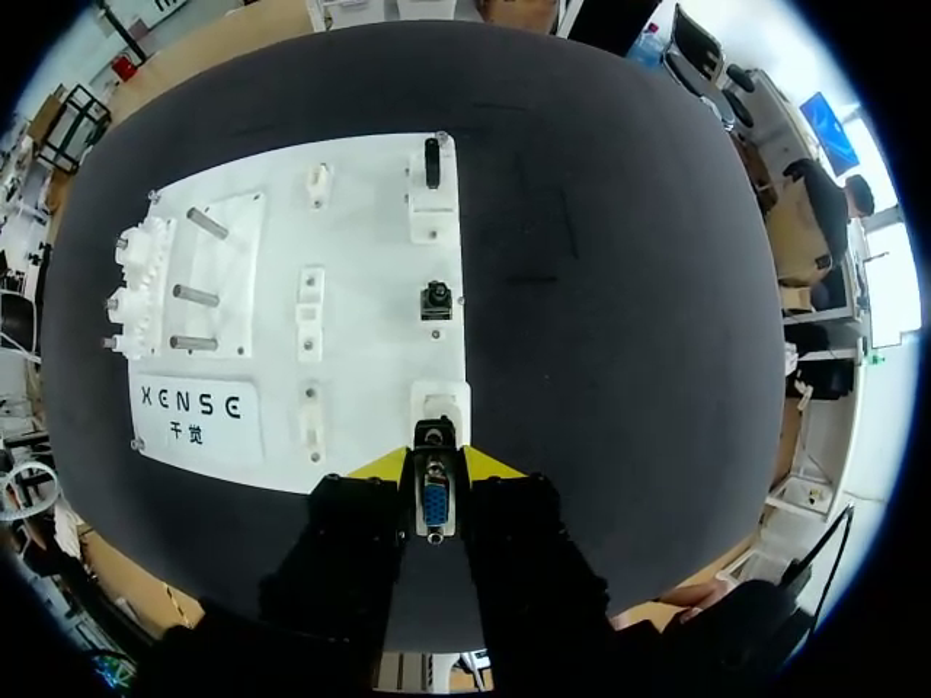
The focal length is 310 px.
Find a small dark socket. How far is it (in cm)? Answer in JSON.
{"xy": [432, 303], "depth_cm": 16.2}
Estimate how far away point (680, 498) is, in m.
0.20
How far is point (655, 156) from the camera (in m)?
0.22
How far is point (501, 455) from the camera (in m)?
0.19
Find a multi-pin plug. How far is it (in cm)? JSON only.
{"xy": [432, 503], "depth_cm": 9.8}
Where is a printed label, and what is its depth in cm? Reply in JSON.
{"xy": [191, 406], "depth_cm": 16.5}
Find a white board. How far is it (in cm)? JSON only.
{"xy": [364, 217], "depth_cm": 18.4}
